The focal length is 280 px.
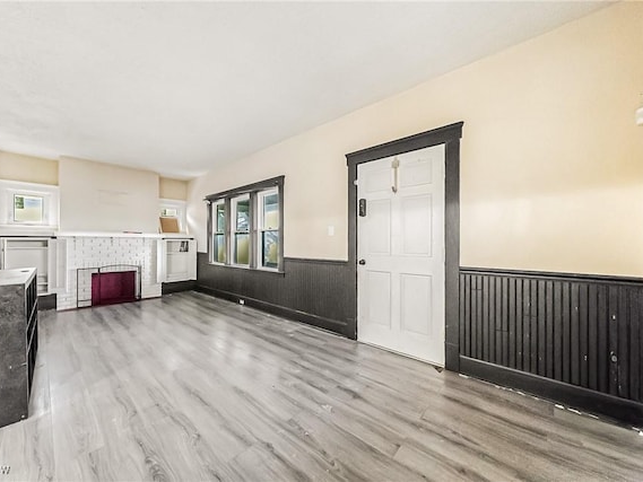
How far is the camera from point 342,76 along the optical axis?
2.72 metres

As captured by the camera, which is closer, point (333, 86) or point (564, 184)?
point (564, 184)

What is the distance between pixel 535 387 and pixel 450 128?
231cm

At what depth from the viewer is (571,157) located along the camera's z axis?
7.16ft

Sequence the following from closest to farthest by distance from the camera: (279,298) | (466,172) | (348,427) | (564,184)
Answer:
(348,427) → (564,184) → (466,172) → (279,298)

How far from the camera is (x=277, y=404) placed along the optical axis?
2084mm

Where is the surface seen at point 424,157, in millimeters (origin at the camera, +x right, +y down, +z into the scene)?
(1047, -862, 2939)

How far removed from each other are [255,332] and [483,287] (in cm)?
272

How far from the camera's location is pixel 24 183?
475 centimetres

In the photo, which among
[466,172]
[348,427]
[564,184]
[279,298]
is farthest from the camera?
[279,298]

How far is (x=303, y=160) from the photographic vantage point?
13.6 ft

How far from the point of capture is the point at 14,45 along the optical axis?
2132mm

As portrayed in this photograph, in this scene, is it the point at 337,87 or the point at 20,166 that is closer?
the point at 337,87

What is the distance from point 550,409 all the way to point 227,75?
3.83m

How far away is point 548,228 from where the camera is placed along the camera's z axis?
7.48 feet

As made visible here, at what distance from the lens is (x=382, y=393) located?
7.49ft

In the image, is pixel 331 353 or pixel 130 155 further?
pixel 130 155

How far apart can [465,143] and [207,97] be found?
8.91 feet

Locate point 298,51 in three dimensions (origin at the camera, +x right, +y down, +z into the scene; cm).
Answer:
(-20, -158, 233)

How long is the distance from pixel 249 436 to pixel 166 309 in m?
3.87

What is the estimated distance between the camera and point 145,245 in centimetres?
578

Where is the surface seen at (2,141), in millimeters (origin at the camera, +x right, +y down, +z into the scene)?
(-5035, -1570, 4167)

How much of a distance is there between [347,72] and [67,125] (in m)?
3.84
